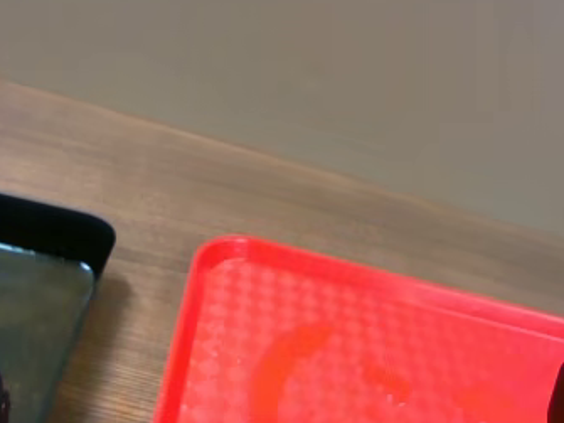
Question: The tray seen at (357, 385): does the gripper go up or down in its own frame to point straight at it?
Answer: down

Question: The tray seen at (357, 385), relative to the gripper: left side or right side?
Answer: right

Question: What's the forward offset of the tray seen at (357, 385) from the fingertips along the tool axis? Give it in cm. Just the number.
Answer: 21.0

